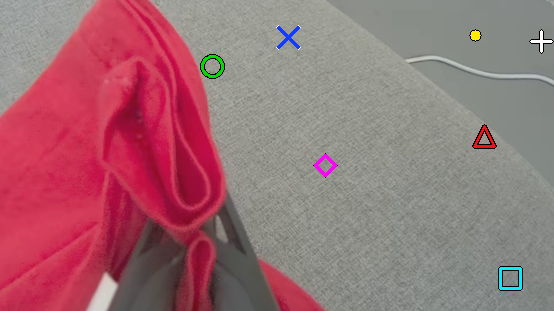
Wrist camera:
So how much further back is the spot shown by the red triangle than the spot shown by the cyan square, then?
Just about 1.9 inches.
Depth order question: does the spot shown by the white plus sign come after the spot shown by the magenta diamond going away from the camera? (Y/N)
Y
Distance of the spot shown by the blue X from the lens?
10.3 inches.
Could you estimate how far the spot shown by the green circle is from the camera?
The depth is 9.3 inches.
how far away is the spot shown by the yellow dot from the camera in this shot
30.7 inches, roughly.
